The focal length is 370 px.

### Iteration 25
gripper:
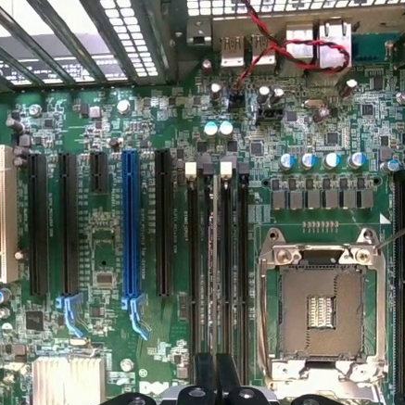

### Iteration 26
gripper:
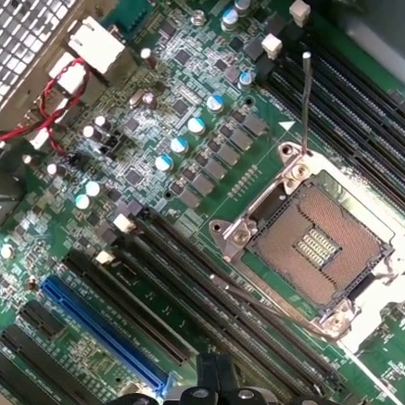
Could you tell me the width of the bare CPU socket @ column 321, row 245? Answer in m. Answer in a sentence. My estimate is 0.064 m.
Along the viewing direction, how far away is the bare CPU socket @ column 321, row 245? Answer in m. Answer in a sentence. It's 0.199 m away.
